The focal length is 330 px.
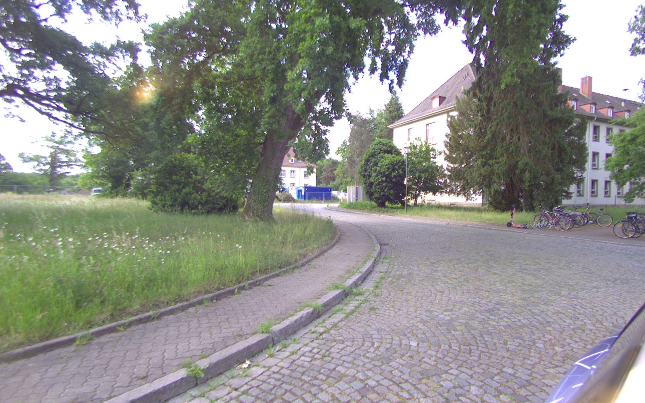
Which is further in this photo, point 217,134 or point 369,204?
point 369,204

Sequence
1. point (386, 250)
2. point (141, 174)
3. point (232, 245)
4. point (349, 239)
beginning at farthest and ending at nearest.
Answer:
point (141, 174) > point (349, 239) > point (386, 250) > point (232, 245)

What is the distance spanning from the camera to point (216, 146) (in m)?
15.2

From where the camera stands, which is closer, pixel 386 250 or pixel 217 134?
pixel 386 250

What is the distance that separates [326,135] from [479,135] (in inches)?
998

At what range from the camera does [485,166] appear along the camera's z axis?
22953 millimetres

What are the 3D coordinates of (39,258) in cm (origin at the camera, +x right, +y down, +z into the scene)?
(-378, 80, 453)

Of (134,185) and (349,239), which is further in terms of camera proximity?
(134,185)

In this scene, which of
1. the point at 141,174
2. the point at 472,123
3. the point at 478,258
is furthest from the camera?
the point at 141,174

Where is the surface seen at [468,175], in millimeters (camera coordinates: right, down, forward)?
(11356, -1620, 25247)

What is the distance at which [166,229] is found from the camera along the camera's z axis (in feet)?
31.6

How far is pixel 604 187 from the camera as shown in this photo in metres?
43.8

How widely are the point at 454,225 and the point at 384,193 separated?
1339 cm

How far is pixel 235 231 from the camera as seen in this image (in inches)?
391

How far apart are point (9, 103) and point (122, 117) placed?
19.8ft

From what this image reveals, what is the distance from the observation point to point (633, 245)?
10.9 m

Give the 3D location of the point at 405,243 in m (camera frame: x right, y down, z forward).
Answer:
(2.97, 1.50, 11.37)

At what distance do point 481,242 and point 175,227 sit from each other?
9.59 meters

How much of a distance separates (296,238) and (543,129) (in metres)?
20.6

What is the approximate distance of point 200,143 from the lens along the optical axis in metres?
13.9

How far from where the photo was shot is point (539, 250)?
9.34 meters

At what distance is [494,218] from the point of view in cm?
2028

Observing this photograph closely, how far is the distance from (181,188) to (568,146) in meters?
23.9
